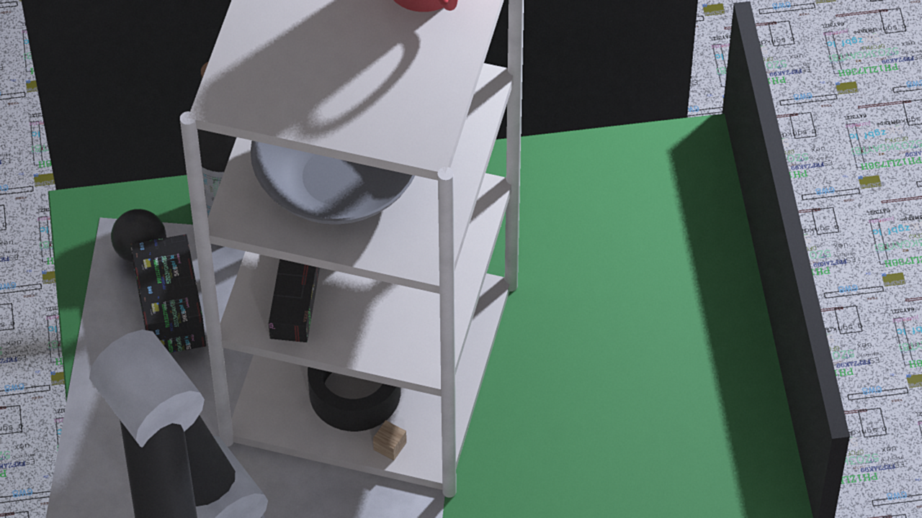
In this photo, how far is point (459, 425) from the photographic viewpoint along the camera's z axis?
4.017m

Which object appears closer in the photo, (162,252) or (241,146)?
(241,146)

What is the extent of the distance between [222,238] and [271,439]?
430mm

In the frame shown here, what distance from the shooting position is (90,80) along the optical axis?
4.486 metres

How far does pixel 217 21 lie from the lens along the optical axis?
4417mm

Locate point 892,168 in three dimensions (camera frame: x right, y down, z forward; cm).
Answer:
(65.5, -13.7, 520.9)

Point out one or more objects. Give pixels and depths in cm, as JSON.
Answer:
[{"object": "box", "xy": [169, 292], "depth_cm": 405.2}, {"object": "block", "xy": [390, 440], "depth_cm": 397.4}]

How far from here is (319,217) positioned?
3.598 metres

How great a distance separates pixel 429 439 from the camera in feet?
13.148

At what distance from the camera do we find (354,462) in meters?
3.991

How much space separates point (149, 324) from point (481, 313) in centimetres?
39.7

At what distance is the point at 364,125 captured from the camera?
3465 millimetres

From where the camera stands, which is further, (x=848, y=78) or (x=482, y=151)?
(x=848, y=78)

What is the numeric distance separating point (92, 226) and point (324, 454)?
1.442ft

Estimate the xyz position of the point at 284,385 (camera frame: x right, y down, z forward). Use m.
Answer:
(-0.209, 0.150, 4.047)

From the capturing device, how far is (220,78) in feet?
11.476

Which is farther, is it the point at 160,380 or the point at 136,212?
the point at 136,212

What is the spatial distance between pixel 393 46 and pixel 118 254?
2.404ft
